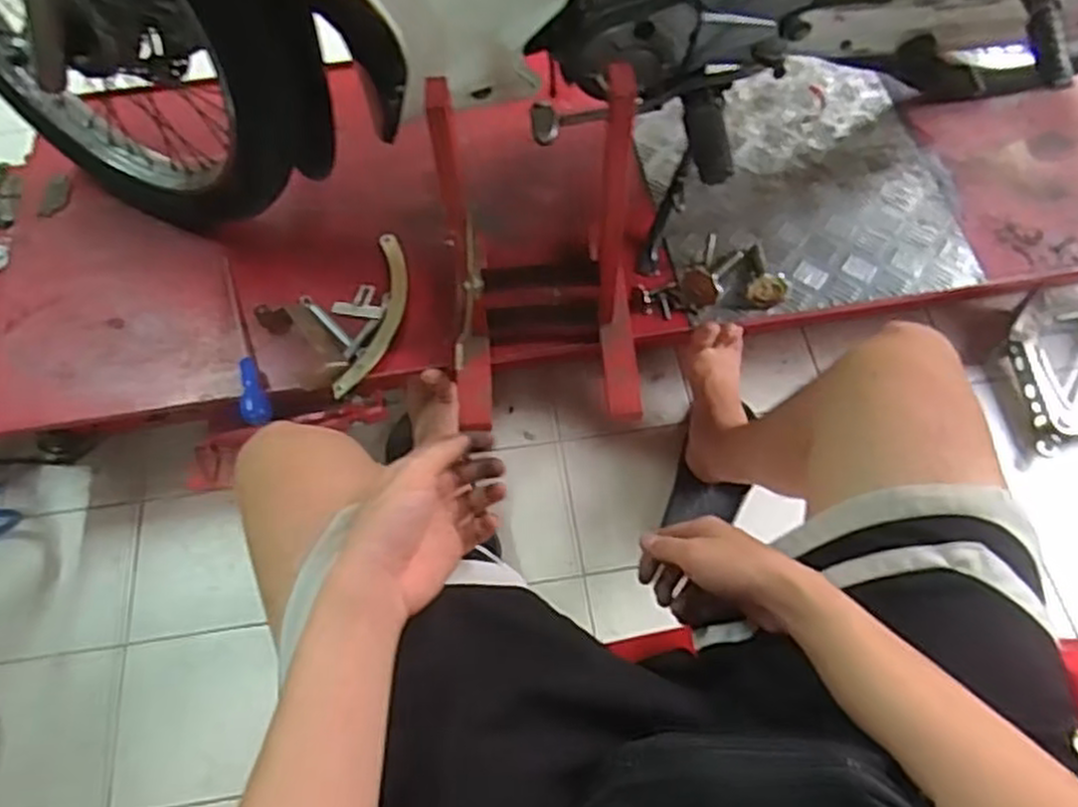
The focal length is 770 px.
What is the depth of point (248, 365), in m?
0.963
